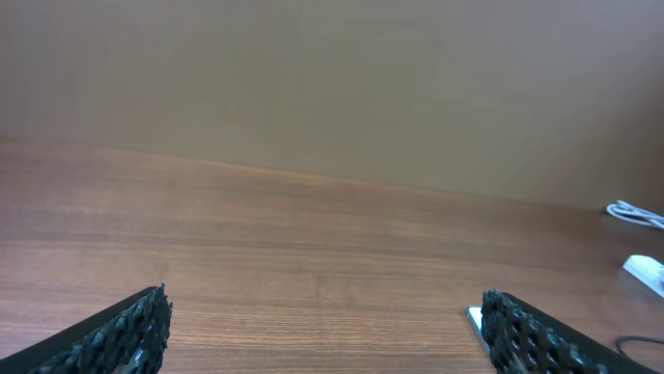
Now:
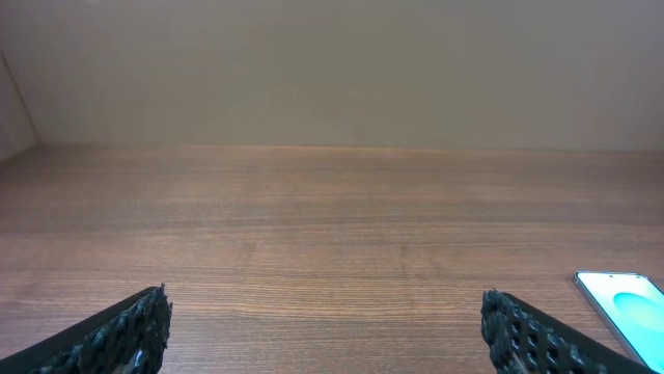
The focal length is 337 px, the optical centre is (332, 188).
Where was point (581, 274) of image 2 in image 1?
[471, 309]
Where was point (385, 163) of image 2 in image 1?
[312, 190]
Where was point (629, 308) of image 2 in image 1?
hidden
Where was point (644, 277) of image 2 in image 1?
hidden
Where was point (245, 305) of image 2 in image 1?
hidden
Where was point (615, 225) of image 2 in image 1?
[503, 266]
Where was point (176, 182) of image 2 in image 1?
[85, 189]
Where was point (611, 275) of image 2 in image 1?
hidden
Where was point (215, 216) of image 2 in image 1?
[125, 231]
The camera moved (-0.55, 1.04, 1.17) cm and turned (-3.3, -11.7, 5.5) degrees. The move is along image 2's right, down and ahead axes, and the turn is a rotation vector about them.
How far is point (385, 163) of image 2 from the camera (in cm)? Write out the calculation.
Same point in image 1: (312, 190)
Lens distortion: small
With the camera's turn undone = (312, 190) rotated by (3.3, 11.7, -5.5) degrees = (380, 169)
Parallax in y = 169 - 163 = 6 px, too small to triangulate
Estimated depth ≈ 57.4 cm
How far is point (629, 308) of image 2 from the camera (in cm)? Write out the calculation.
Same point in image 1: hidden, so can't triangulate
Estimated depth ≈ 30.4 cm
